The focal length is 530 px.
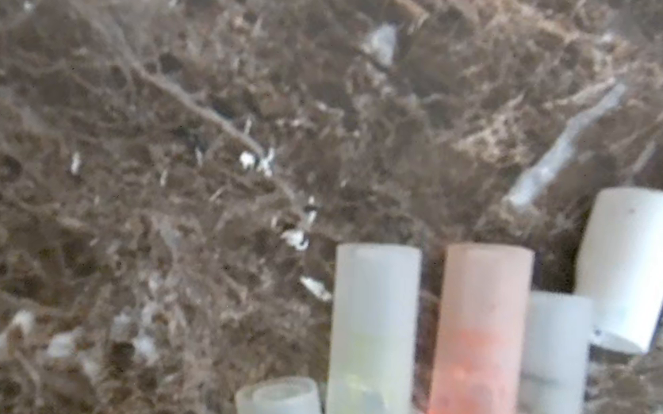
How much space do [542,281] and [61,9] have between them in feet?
0.384

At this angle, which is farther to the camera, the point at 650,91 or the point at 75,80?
the point at 650,91

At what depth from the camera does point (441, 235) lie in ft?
0.412

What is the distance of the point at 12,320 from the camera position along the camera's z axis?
0.266 feet

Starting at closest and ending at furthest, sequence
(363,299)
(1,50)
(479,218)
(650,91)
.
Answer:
(1,50), (363,299), (479,218), (650,91)

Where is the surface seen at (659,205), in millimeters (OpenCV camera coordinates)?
(66, 1, 136)

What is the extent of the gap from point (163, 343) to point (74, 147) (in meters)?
0.038

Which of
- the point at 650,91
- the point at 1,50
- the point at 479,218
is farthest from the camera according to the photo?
the point at 650,91

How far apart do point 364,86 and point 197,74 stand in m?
0.036

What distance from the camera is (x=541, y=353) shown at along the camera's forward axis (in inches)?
4.69

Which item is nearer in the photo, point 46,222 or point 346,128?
point 46,222

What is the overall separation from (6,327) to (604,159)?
0.454ft

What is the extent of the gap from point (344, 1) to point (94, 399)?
0.089 metres

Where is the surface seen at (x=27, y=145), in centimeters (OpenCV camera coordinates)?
(-5.3, -1.1, 8.5)

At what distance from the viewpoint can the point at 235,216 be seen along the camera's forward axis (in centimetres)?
10.3

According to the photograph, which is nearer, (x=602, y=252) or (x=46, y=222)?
(x=46, y=222)

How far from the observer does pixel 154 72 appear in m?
0.097

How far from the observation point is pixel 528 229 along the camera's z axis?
13.7cm

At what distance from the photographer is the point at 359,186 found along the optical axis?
0.117 meters

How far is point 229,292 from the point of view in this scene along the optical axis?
10.1cm

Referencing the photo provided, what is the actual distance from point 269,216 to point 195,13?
3.9cm

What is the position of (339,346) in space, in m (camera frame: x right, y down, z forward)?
(0.001, 0.025, 0.104)

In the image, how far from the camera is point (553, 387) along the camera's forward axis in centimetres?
11.9
